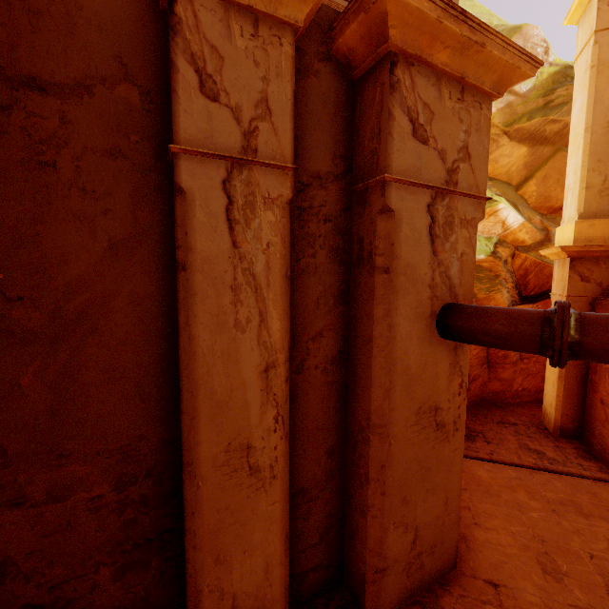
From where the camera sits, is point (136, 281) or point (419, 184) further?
point (419, 184)

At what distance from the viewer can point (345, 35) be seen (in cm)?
346

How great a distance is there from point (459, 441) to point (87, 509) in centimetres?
476

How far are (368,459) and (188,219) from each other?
3.58 meters

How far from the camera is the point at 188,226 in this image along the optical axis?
285 centimetres

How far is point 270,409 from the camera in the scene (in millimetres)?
3363

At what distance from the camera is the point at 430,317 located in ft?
13.3

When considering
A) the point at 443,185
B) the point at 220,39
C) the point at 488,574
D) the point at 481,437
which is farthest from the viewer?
the point at 481,437

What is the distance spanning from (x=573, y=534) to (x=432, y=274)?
5790 millimetres

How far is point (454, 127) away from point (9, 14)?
4.56 metres

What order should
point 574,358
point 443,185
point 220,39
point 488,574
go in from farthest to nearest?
point 488,574, point 443,185, point 574,358, point 220,39

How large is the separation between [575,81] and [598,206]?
398 cm

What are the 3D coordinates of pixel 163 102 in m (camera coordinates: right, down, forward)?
(-1.37, -1.97, 2.96)

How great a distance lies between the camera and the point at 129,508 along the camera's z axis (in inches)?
124

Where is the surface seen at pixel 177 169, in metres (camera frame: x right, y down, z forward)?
(-1.15, -1.22, 2.76)

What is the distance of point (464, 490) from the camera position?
6.65 meters

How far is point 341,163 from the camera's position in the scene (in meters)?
3.93

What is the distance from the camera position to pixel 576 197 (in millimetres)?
8453

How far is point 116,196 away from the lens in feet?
9.37

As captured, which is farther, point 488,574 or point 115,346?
point 488,574

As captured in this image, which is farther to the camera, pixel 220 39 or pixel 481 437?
pixel 481 437

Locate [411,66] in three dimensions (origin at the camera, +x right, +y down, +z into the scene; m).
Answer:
(1.24, -2.77, 3.54)

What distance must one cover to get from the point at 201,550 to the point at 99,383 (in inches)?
79.8
